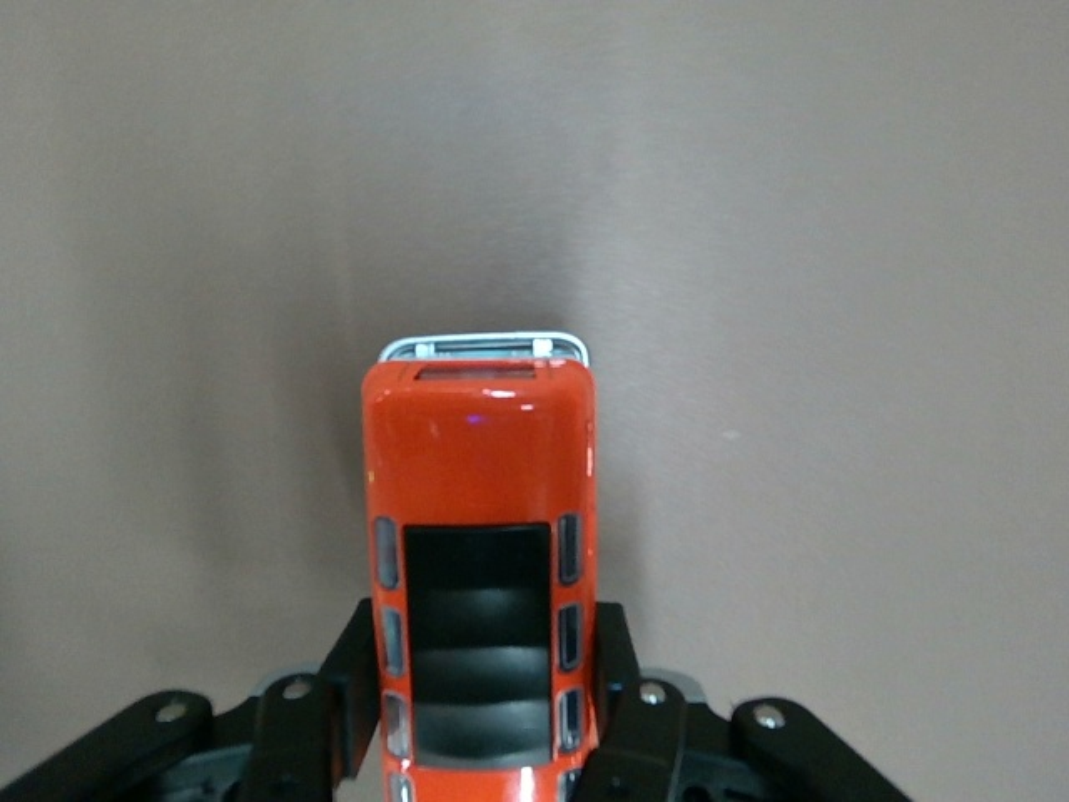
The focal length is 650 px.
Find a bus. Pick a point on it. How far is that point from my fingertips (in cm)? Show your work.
Where the fingertips would meet: pixel (496, 639), depth: about 16.4 cm
Bus: pixel (476, 418), depth: about 12.2 cm
Ahead = object depth - fingertip depth = 12.2 - 16.4 = -4.2 cm
Right of the fingertips: about -0.1 cm
Down from the fingertips: about -5.7 cm
Distance = sqrt(ahead^2 + right^2 + down^2) = sqrt((-4.2)^2 + (-0.1)^2 + (-5.7)^2) = 7.1 cm
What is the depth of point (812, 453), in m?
0.19
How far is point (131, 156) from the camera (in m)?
0.17
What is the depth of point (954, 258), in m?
0.18
